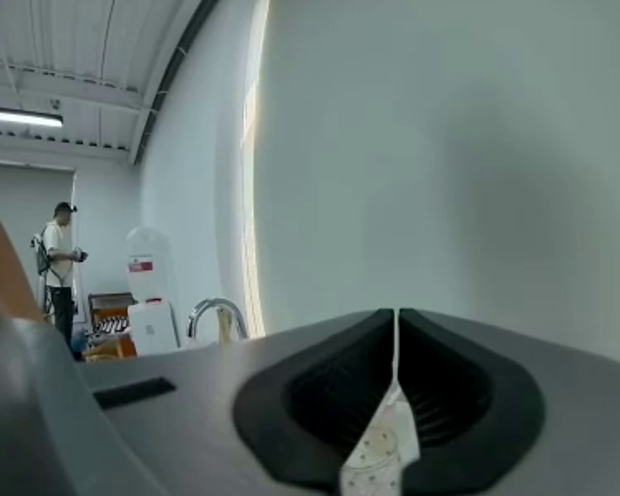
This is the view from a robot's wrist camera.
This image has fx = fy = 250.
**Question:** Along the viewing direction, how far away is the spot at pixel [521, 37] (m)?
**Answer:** 0.263 m

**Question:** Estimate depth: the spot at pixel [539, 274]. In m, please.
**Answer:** 0.343 m

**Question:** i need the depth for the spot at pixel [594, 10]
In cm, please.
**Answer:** 12.6 cm

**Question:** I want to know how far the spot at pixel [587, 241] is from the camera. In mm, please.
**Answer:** 267 mm

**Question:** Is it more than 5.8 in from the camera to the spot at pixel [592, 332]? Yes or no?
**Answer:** Yes

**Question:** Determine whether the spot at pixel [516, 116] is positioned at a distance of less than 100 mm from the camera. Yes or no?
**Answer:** No

